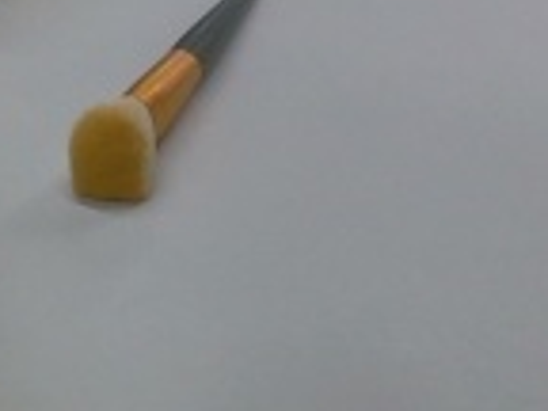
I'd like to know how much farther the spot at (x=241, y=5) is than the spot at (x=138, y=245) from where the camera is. 114 millimeters
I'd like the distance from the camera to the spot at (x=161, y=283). 238 millimeters
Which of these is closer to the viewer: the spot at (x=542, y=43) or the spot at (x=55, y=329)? The spot at (x=55, y=329)
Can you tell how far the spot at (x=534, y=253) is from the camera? 247 millimeters
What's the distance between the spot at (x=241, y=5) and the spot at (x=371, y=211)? 145 millimeters
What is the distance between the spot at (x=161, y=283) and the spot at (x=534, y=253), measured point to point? 108 millimeters
